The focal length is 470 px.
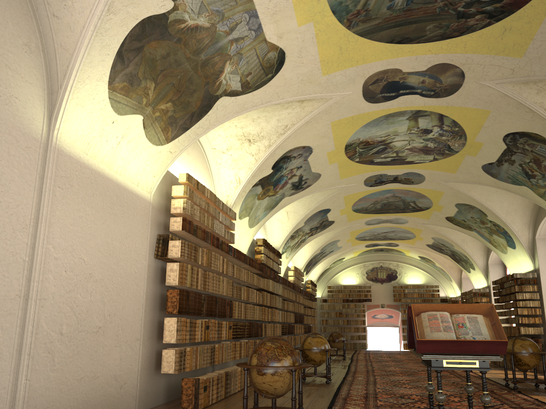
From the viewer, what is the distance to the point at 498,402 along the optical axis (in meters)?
10.4

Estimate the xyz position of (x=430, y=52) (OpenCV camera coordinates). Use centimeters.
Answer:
(345, -354, 1040)

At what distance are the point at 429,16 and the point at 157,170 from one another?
20.2ft

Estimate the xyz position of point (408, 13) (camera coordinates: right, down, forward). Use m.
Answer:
(2.61, -3.86, 9.10)

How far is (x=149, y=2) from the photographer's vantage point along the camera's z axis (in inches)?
266

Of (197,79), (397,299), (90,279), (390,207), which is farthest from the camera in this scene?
(397,299)

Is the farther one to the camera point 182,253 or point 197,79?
point 182,253

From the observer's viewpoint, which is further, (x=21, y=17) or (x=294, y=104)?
(x=294, y=104)

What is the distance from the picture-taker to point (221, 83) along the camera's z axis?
30.7 feet

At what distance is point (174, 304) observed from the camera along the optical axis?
945 centimetres

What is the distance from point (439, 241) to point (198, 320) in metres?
21.8

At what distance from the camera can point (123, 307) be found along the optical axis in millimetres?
8309

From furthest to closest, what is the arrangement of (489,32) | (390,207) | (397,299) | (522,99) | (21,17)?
(397,299) → (390,207) → (522,99) → (489,32) → (21,17)

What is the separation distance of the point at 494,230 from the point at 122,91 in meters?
18.6

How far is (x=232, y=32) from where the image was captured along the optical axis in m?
8.30

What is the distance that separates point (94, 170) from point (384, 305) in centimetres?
3261

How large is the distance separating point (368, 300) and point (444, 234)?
1154cm

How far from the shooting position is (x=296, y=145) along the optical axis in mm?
13862

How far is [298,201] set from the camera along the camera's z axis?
65.9 feet

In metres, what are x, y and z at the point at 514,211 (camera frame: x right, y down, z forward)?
(9.83, -0.11, 19.22)

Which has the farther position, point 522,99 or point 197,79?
point 522,99

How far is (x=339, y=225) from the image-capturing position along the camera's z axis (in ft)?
84.3

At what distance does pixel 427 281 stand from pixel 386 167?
21.7 m
